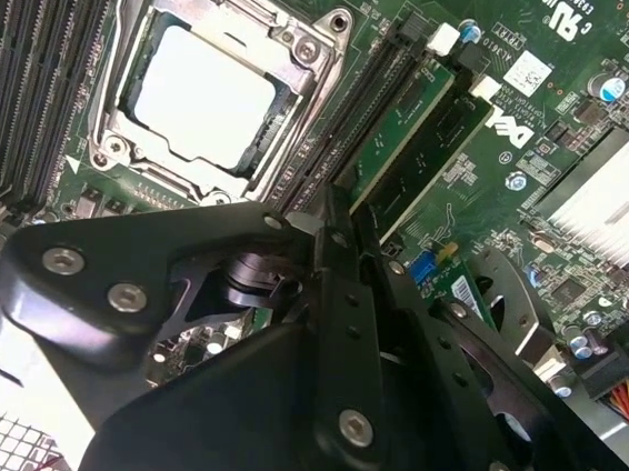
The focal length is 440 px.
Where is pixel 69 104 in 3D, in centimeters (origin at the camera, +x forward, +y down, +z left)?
(16.5, -5.0, 9.4)

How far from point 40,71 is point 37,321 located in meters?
0.132

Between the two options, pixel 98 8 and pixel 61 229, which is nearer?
pixel 61 229

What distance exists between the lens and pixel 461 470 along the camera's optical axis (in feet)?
0.218

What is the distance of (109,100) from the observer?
0.164 metres

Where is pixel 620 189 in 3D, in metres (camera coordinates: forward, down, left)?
(0.163, -0.017, -0.113)

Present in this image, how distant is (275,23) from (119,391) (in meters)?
0.125

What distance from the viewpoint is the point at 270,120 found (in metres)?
0.164

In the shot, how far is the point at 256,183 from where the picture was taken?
180 millimetres

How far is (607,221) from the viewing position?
17.2 centimetres

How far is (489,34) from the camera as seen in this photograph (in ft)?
0.495

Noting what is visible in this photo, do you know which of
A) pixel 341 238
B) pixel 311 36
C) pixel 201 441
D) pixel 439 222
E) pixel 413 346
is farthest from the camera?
pixel 439 222

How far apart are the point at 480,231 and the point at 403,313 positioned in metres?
0.103

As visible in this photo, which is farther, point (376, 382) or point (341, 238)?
point (341, 238)

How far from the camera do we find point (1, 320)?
0.231ft

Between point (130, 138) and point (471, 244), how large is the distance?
0.149m

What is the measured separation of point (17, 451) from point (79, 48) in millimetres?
200

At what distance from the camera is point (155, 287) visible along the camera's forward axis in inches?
3.07

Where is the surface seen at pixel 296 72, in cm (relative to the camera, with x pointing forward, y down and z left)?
(15.5, -5.7, 0.7)

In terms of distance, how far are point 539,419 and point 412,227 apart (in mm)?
106

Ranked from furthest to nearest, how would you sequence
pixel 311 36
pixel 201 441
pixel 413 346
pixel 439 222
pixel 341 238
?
pixel 439 222
pixel 311 36
pixel 341 238
pixel 413 346
pixel 201 441

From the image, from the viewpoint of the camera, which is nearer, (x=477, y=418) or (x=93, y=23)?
(x=477, y=418)

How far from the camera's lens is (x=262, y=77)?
0.155 m
